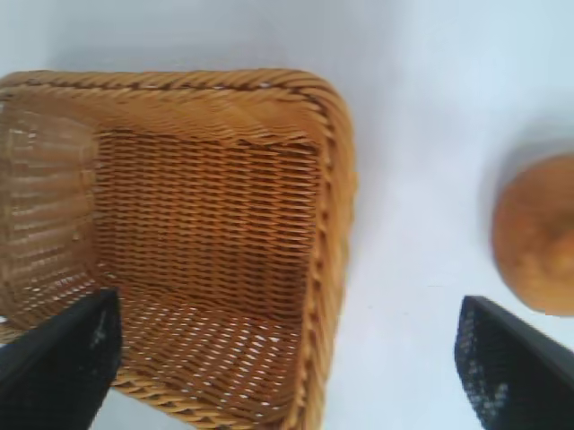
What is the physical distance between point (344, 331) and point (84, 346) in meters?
0.219

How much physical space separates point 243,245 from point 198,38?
144 millimetres

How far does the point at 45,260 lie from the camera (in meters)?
0.335

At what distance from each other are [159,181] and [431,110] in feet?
0.623

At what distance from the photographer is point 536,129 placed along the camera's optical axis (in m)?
0.261

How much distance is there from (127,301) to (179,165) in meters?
0.105

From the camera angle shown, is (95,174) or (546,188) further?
(95,174)

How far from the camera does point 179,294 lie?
32.9cm

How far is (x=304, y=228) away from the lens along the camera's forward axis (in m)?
0.299

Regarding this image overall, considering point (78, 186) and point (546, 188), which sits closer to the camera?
point (546, 188)

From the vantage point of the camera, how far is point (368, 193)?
0.289 metres

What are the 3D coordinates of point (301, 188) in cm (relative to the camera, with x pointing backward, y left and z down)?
(-29.9, -0.8, -1.1)

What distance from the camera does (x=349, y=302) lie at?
297 millimetres

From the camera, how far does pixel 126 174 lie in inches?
13.25

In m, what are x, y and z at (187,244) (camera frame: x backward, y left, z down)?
(-0.325, 0.072, 0.028)

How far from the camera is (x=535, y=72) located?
26.0 cm

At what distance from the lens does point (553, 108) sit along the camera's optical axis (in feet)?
0.847

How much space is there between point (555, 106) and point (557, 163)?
0.107 ft

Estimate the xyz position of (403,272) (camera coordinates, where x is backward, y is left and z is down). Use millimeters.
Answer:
(-286, -70, 42)
